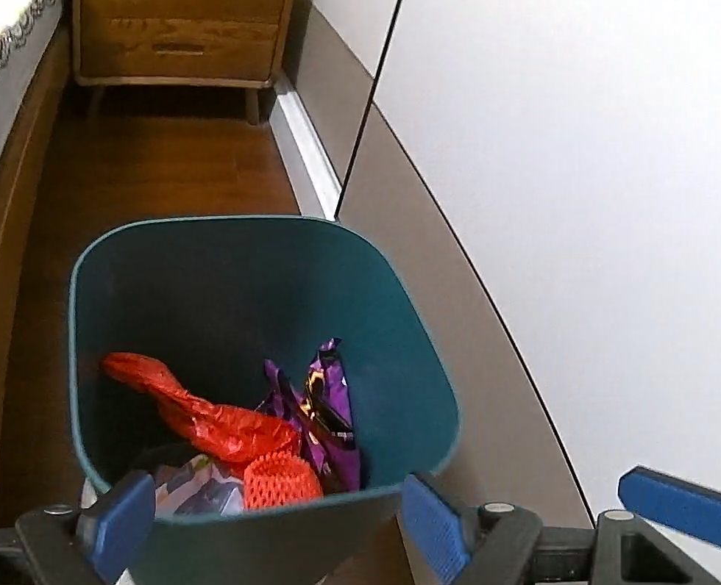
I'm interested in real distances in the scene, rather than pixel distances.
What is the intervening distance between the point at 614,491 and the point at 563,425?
0.084m

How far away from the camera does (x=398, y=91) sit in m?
0.785

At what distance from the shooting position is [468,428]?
622 millimetres

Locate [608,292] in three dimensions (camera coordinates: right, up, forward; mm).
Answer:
(207, 4, 432)

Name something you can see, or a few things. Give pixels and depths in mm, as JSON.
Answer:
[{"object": "teal bin", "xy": [264, 271], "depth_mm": 450}]

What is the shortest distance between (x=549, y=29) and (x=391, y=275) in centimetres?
30.5

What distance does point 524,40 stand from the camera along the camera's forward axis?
0.515 metres

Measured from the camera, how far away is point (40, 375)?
752mm

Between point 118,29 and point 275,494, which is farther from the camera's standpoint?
point 118,29

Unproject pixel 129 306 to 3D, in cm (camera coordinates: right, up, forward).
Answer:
(-17.8, -0.8, 40.5)

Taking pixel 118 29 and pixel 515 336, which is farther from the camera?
pixel 118 29

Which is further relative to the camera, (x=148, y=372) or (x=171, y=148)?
(x=171, y=148)

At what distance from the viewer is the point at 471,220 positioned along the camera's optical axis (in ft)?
2.043

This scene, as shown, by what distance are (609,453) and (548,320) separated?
138mm

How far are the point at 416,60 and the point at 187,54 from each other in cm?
73.8

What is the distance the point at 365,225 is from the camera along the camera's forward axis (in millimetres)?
925

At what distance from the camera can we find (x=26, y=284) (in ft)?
2.827

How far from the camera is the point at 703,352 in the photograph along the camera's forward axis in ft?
1.118
